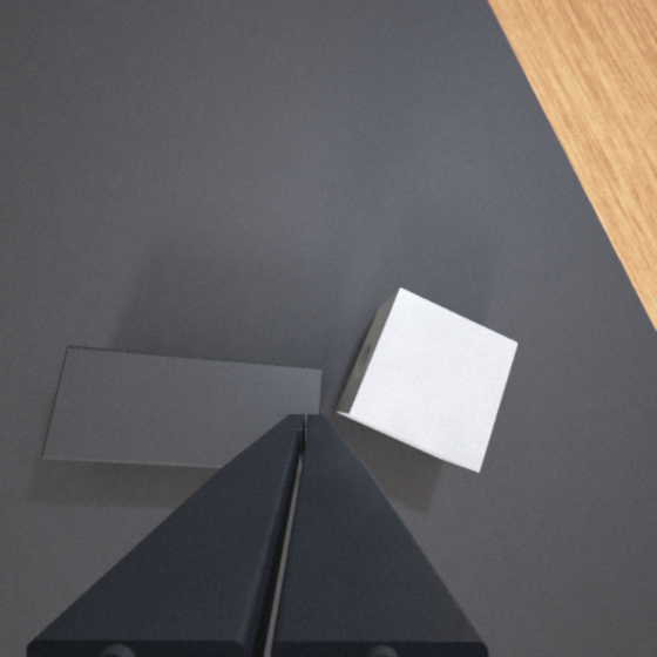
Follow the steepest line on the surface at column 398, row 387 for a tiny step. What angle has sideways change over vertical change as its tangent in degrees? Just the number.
90
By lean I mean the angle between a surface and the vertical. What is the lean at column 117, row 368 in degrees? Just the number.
90
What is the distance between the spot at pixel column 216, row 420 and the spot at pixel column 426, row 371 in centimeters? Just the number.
11.5
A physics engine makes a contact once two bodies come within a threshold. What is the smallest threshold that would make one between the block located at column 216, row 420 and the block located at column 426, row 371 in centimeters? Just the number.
1.4
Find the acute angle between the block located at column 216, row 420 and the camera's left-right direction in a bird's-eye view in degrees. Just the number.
4
